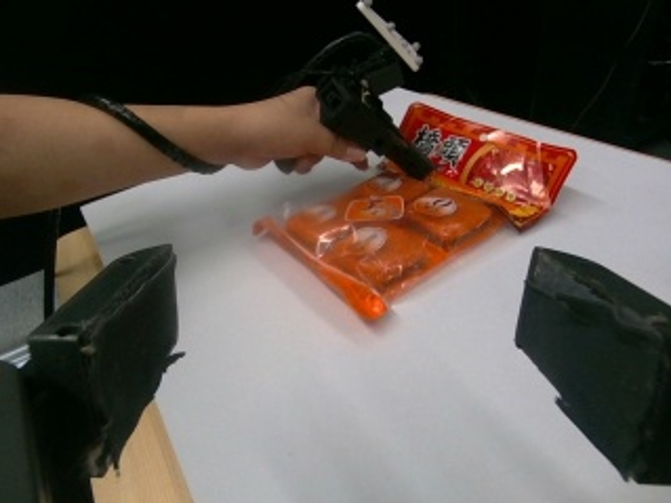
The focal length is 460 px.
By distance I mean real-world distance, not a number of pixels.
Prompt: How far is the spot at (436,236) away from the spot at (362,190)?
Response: 101 millimeters

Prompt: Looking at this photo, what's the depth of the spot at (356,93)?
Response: 391 millimeters

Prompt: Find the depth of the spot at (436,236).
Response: 389 millimeters

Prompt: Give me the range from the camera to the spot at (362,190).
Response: 457 millimeters

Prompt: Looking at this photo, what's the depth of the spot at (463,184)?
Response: 443 millimeters

